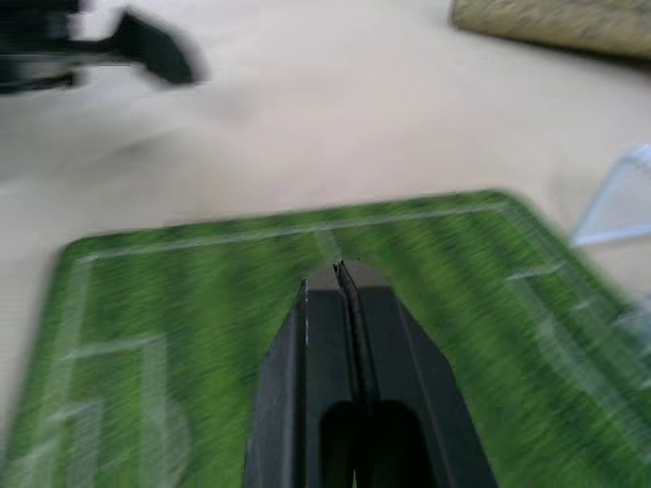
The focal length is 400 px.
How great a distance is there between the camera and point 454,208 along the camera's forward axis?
0.658ft

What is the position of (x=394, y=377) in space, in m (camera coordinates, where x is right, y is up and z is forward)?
(0.011, -0.020, 0.060)

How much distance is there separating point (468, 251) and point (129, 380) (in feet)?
0.468

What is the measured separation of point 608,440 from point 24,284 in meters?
0.217

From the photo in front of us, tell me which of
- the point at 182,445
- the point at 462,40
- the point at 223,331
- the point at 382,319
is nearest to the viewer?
the point at 382,319

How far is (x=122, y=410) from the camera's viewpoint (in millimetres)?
124

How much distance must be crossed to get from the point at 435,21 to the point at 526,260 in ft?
1.290

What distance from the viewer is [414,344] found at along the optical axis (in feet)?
0.218

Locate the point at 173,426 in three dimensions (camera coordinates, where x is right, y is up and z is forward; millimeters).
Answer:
(-45, -55, 121)

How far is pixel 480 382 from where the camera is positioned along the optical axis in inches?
5.29

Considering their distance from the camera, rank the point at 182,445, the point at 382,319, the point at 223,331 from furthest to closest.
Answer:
the point at 223,331 → the point at 182,445 → the point at 382,319

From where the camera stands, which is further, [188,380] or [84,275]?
[84,275]

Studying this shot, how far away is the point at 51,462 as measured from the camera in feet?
0.374

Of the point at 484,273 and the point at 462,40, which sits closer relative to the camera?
the point at 484,273

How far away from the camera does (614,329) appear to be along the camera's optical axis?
15.0 centimetres

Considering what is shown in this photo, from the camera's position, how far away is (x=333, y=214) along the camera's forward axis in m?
0.197

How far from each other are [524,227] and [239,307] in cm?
13.6

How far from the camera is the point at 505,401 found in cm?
13.0

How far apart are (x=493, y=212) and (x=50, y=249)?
207 millimetres

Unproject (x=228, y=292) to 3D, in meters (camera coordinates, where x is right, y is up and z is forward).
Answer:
(-0.037, -0.019, 0.160)

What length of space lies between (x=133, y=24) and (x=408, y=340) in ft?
0.781

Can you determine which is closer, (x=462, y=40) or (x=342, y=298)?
(x=342, y=298)

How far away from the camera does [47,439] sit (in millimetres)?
119
